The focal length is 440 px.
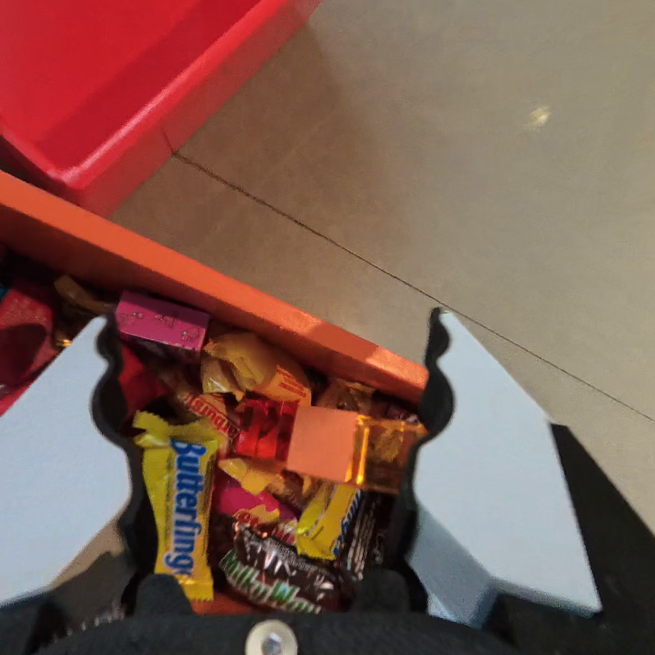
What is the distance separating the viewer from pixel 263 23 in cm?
15.0

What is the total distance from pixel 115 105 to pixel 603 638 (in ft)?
0.85

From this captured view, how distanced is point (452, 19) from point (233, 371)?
1.015ft

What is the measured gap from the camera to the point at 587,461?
0.08 metres

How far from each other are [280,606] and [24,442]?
5.52 inches

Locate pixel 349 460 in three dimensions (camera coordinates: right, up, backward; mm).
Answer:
(6, -51, -165)

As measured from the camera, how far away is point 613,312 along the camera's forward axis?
389mm

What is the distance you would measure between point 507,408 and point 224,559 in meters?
0.15

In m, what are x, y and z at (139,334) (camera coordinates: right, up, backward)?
(-0.069, -0.003, -0.151)

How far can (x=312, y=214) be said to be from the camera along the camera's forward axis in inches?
10.50

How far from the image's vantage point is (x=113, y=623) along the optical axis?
48 millimetres

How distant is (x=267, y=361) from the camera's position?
0.558 feet

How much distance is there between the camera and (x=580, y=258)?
375 mm

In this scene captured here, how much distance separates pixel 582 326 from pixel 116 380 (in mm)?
366

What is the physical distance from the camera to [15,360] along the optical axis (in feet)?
0.49

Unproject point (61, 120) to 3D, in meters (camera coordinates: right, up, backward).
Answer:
(-0.130, 0.099, -0.202)

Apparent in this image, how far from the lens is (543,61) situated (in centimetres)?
37.2
